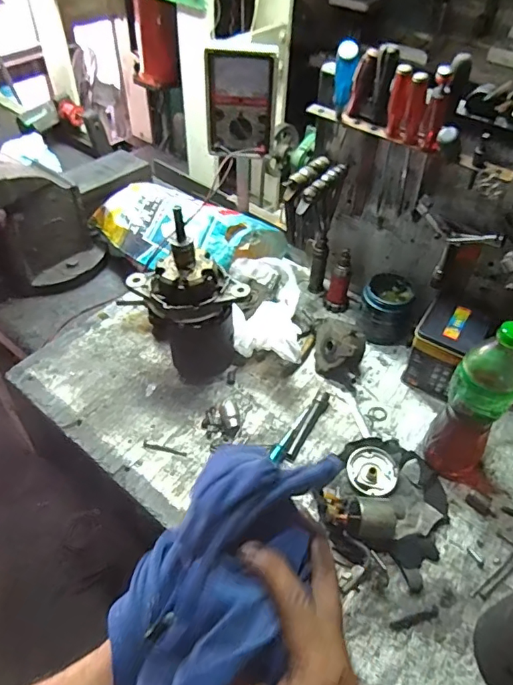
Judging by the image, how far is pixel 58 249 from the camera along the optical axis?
1016 millimetres

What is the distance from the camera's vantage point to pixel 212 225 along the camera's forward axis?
3.046 feet

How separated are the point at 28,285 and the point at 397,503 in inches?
32.13

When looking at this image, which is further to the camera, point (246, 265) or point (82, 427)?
point (246, 265)

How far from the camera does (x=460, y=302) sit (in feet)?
2.758

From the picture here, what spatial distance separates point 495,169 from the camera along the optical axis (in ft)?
2.100

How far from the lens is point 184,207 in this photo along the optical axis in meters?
1.032

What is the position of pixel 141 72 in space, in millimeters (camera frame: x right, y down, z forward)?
(-358, -840, 1507)

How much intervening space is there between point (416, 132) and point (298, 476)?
0.556 m

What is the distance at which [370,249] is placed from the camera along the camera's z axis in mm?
914

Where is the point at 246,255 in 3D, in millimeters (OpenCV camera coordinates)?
(-20, -168, 936)

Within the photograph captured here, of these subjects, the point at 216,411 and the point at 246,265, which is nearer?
the point at 216,411

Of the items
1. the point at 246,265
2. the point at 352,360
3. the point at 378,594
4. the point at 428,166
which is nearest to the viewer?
the point at 378,594

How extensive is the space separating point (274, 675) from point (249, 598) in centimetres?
4.9

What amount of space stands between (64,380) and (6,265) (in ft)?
0.939

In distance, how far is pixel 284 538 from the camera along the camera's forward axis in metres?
0.328

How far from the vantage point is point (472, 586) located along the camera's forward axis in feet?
2.042

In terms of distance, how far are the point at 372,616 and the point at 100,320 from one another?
0.681m

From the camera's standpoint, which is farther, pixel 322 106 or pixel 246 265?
pixel 246 265

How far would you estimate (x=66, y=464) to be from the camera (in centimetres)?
160.6

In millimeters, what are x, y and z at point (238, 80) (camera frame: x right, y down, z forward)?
(-30, -441, 816)

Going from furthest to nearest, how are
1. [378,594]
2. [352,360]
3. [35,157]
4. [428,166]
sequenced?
[35,157] > [352,360] > [428,166] > [378,594]

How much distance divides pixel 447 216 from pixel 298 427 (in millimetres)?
406
